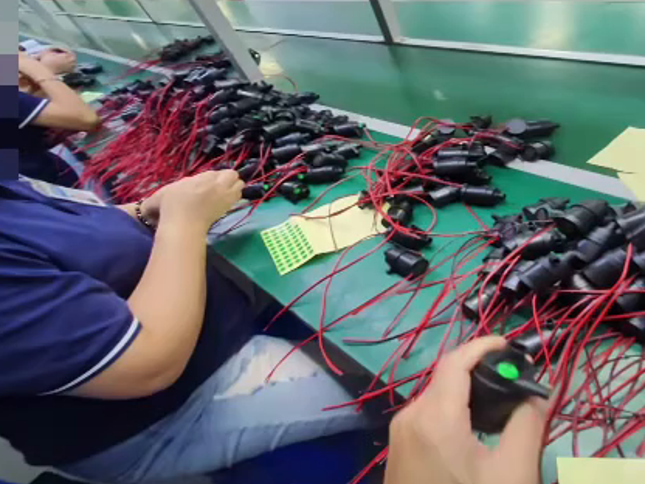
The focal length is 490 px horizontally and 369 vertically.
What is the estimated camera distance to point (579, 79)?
3.037 ft

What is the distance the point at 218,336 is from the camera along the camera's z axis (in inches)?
31.37

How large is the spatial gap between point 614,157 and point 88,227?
0.671 m

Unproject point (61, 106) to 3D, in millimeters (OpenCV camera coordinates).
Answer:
(-644, -468, 1411)

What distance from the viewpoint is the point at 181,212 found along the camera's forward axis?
65.1cm

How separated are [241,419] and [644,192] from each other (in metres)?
0.680

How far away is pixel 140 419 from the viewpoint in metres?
0.744

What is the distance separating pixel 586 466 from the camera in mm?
344

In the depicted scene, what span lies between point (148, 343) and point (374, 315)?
0.231 m

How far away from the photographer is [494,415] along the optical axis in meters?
0.241

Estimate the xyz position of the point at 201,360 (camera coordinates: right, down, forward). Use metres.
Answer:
(-0.161, 0.221, 0.772)

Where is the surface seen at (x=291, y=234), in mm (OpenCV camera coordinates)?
(-40, -16, 732)

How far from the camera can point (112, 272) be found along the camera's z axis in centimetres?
63.5

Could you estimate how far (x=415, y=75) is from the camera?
4.483 ft

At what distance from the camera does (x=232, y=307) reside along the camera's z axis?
0.856m

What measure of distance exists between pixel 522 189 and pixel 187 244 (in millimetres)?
441

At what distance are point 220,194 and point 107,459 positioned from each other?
0.503m

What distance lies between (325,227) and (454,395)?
0.492m
